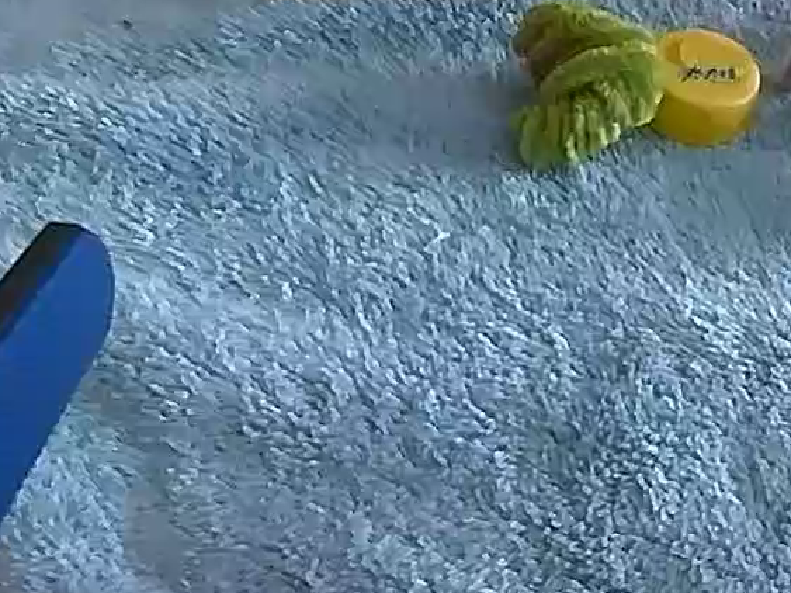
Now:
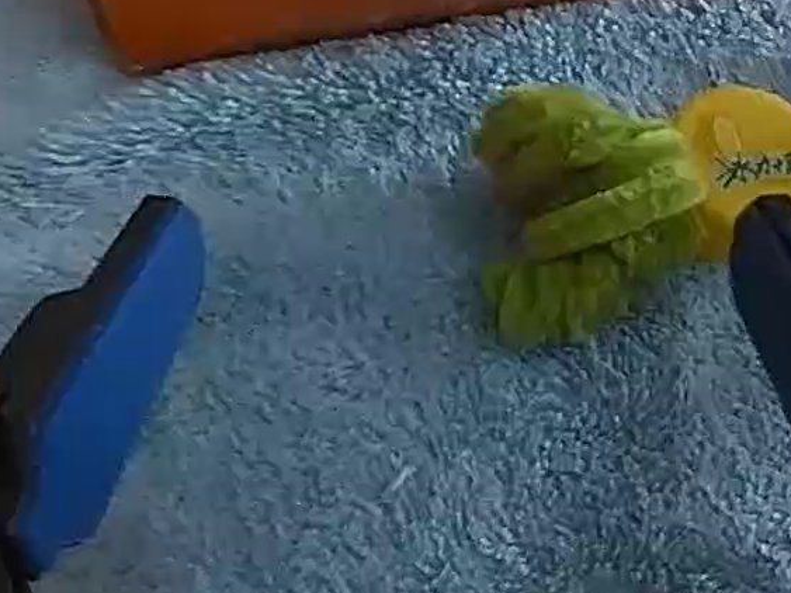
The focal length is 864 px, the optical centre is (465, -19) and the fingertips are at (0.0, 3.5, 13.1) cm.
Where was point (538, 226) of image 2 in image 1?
[549, 78]
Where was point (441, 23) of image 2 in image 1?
out of view
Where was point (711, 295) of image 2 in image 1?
[672, 162]
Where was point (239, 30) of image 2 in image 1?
out of view
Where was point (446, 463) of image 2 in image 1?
[471, 233]
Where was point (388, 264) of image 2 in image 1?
[449, 116]
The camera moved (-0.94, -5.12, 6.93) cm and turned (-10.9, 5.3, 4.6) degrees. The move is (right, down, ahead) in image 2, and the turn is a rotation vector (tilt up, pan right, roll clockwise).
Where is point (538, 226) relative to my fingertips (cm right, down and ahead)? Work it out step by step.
Match in image 1: (549, 78)
Lens distortion: small
With the camera's turn undone = (549, 78) rotated by (10.9, -5.3, -4.6) degrees = (469, -91)
Parallax in y = -91 - 226 = -317 px
Pixels from centre = -91 - (-19) = -72 px
Depth = (focal length * move down - pixels from centre * move ahead) / parallax = (864 * (-5.12) - (-72) * 6.93) / (-317) = (-4423.68 - (-498.96)) / (-317) = -3924.72 / (-317) = 12.4 cm
Right of the camera = (x - centre x) * depth / focal length = (538 - 465) * 12.4 / 864 = 1.0 cm
Down from the camera = (y - centre y) * depth / focal length = (226 - (-19)) * 12.4 / 864 = 3.5 cm
Offset = (right, down, depth) - fingertips = (1.0, 3.5, 12.4) - (0.0, 3.5, 13.1) = (1.0, 0.0, -0.7) cm
Between the fingers? yes
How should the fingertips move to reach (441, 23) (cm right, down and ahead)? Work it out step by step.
Match in image 1: out of view, so can't triangulate
Depth ~ 15.7 cm
Right of the camera = (x - centre x) * depth / focal length = (441 - 465) * 15.7 / 864 = -0.4 cm
Down from the camera = (y - centre y) * depth / focal length = (23 - (-19)) * 15.7 / 864 = 0.8 cm
Offset = (right, down, depth) - fingertips = (-0.4, 0.8, 15.7) - (0.0, 3.5, 13.1) = (-0.4, -2.7, 2.6) cm
Between the fingers? no
